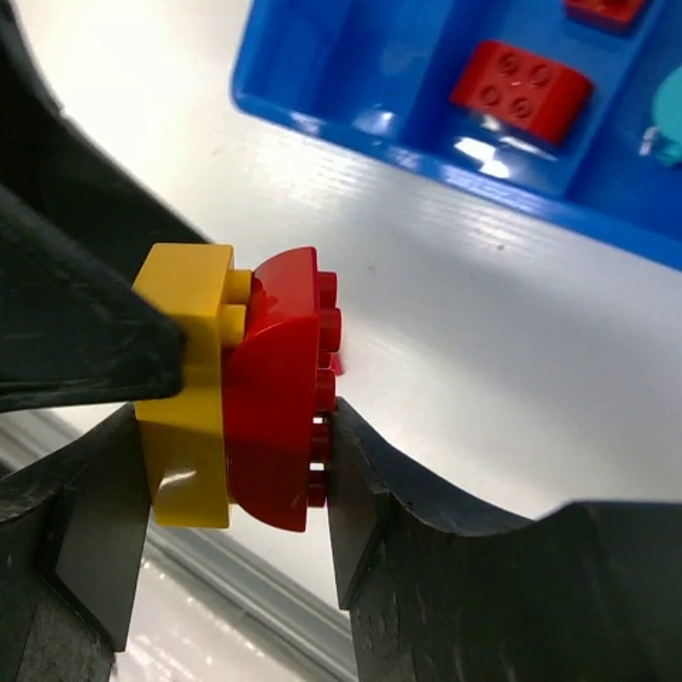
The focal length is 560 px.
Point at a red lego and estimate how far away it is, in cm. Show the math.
Position in the image: (534, 93)
Opposite edges: (468, 66), (577, 113)
Size in pixels = √((577 − 468)² + (113 − 66)²) = 119 px
Actual size ≈ 5.8 cm
Distance = focal length × actual size / size in pixels = 560 × 5.8 / 119 = 27.3 cm
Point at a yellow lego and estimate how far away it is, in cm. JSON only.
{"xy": [189, 280], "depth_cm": 11.7}
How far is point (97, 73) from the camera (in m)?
0.441
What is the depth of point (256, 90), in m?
0.300
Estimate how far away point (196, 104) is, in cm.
40.3
